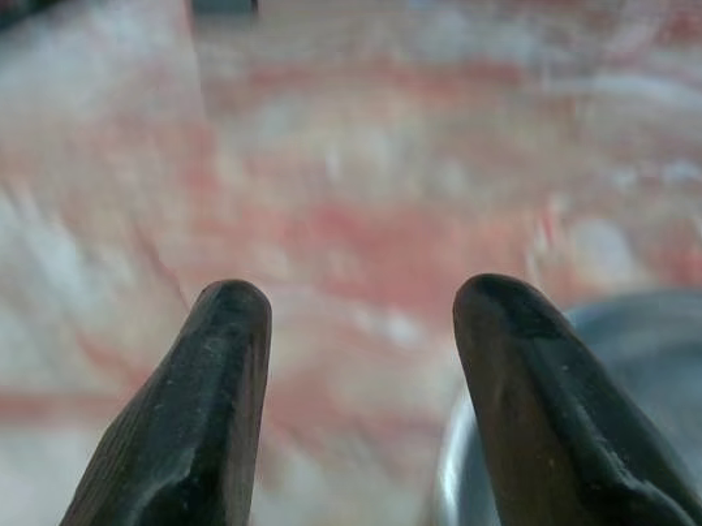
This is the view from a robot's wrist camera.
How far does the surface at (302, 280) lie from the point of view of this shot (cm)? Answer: 23.8 cm.
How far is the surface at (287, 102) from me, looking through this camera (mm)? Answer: 396 mm.
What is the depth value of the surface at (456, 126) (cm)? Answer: 36.6 cm.
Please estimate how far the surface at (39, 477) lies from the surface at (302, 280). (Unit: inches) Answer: 4.9 in.
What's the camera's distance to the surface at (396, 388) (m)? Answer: 0.193 m.
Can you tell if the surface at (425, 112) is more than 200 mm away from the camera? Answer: Yes.
